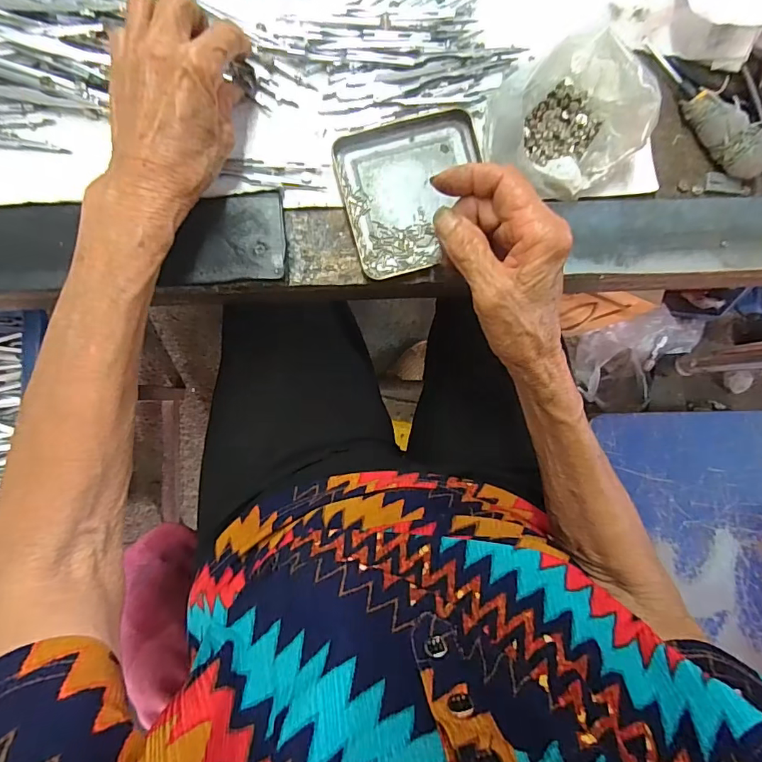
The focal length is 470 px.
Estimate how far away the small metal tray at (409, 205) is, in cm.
31.7
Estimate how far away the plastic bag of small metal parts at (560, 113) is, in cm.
30.5
